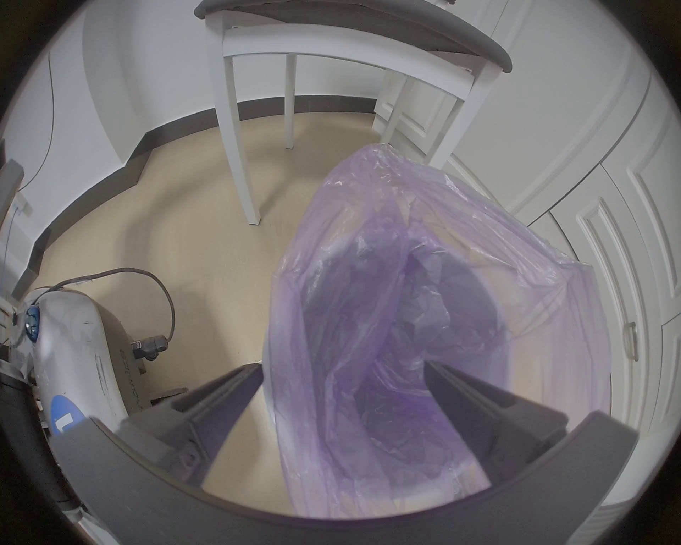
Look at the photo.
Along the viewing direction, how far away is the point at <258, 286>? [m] Roughly 0.362m from the viewpoint.
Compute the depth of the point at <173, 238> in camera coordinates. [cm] I'd estimate 36.8cm.
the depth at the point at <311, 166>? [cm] Roughly 55.5cm.
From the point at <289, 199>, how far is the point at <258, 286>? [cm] It comes to 26.0cm.
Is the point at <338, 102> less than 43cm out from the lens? no
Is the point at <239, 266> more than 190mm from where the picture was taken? yes
